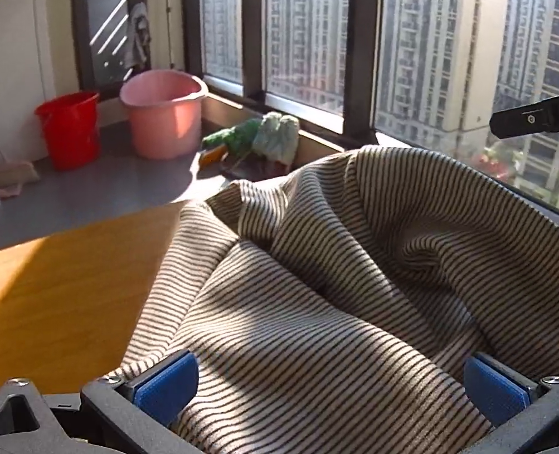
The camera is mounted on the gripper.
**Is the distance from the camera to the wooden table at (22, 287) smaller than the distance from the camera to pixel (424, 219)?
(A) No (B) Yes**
(A)

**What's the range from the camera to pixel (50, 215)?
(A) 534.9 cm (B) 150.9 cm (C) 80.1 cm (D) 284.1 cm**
(B)

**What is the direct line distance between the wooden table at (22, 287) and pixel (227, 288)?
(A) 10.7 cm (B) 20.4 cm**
(B)

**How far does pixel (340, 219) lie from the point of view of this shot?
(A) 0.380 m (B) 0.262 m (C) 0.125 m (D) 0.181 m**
(B)

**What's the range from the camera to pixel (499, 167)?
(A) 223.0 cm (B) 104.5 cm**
(B)

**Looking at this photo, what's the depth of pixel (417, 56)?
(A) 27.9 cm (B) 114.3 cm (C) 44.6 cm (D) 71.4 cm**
(B)

